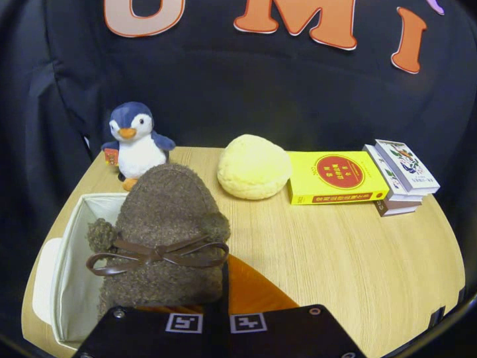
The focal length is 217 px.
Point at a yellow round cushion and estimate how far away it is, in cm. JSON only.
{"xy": [253, 166], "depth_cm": 43.3}
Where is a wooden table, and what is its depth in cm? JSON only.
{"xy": [357, 265], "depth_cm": 33.5}
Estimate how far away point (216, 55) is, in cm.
55.8
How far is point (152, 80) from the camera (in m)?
0.644
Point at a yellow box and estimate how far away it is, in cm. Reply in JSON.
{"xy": [336, 176], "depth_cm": 48.7}
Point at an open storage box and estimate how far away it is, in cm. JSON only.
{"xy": [69, 265], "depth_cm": 19.4}
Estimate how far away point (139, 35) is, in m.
0.529
